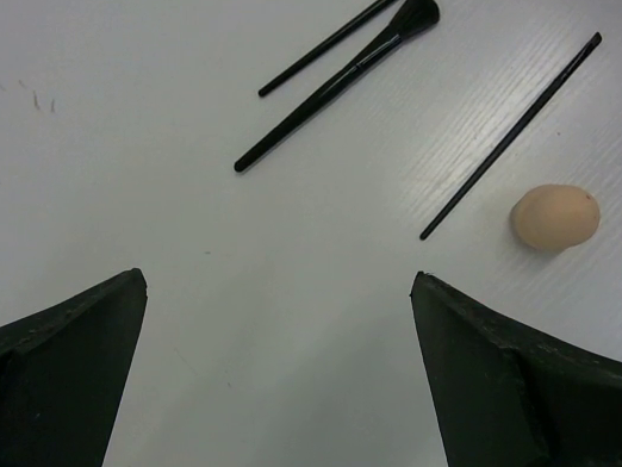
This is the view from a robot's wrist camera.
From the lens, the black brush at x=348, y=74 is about 311 mm away.
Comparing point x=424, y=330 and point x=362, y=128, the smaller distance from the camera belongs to point x=424, y=330.
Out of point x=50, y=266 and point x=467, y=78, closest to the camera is point x=467, y=78.
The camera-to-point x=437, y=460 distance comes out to 296 mm.
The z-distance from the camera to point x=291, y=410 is 316 mm.
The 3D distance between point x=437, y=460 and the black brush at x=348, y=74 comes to 255 mm.
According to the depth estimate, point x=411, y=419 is 300 mm from the camera.
